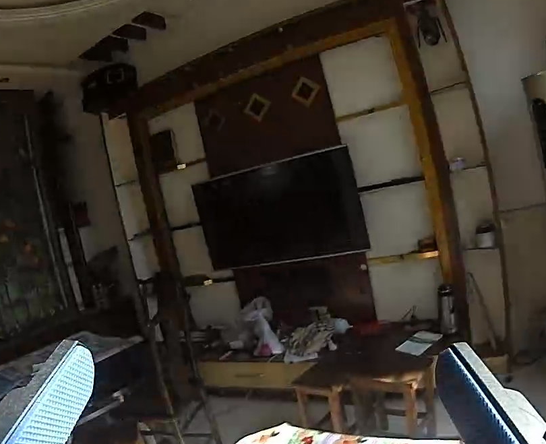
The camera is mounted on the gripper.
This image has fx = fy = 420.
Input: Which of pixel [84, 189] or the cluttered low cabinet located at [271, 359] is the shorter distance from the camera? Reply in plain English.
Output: Measured from the camera, the closer of pixel [84, 189] and the cluttered low cabinet located at [271, 359] is the cluttered low cabinet located at [271, 359].
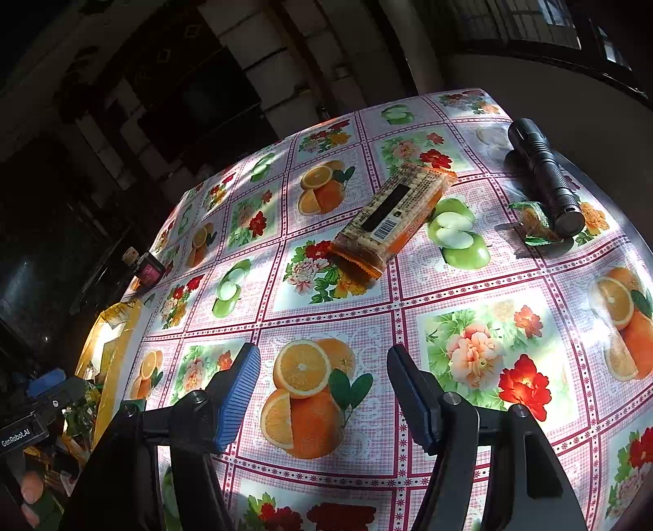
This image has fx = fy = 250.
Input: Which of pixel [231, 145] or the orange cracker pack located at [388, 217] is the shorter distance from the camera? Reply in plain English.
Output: Measured from the camera, the closer of pixel [231, 145] and the orange cracker pack located at [388, 217] is the orange cracker pack located at [388, 217].
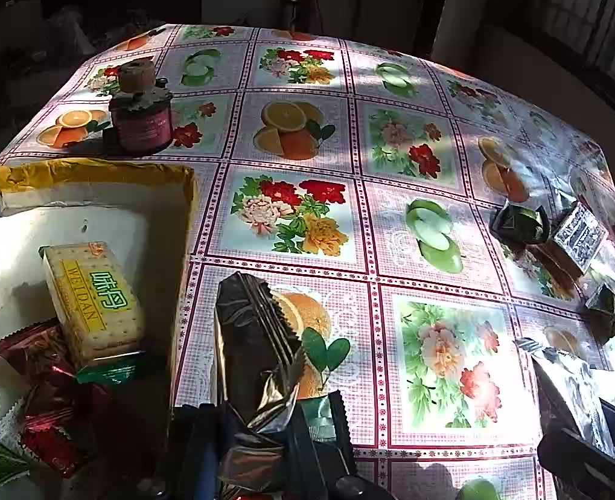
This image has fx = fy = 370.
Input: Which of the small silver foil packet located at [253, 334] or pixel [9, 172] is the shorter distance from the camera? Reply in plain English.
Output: Measured from the camera, the closer of the small silver foil packet located at [253, 334] and pixel [9, 172] is the small silver foil packet located at [253, 334].
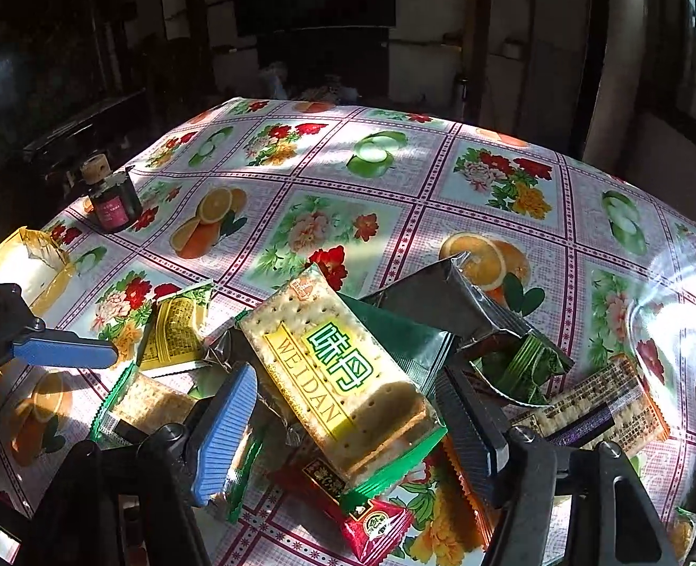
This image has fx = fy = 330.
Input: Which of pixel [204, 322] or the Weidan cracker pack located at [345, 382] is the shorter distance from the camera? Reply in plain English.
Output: Measured from the camera, the closer of pixel [204, 322] and the Weidan cracker pack located at [345, 382] is the Weidan cracker pack located at [345, 382].
